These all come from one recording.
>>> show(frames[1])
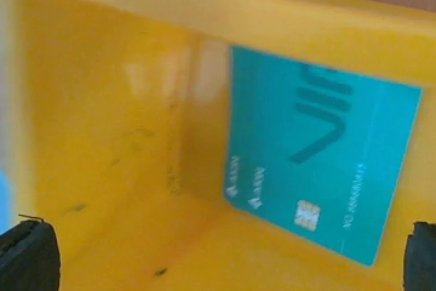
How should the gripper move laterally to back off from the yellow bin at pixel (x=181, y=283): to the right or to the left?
right
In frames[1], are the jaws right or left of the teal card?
left
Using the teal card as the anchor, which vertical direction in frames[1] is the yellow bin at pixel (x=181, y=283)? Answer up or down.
down
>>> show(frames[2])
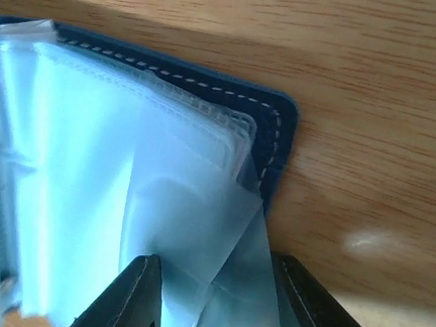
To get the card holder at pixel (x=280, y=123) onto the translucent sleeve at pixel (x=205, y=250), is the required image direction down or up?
down
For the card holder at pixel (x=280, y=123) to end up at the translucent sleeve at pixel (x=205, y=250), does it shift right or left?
left
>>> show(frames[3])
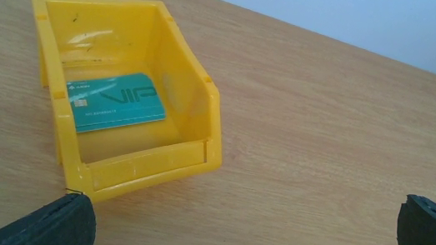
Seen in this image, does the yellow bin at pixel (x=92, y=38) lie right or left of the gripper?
left
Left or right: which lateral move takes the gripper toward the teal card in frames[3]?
left
